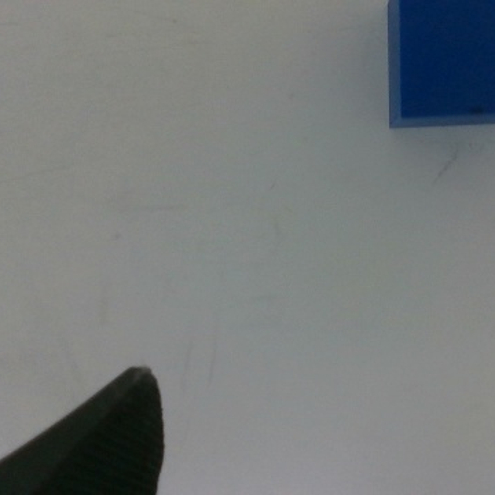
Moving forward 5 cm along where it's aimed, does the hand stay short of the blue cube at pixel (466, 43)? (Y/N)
Y
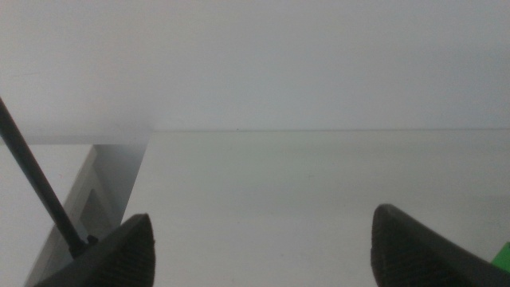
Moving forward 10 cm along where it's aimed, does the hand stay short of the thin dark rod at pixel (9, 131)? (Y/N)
Y
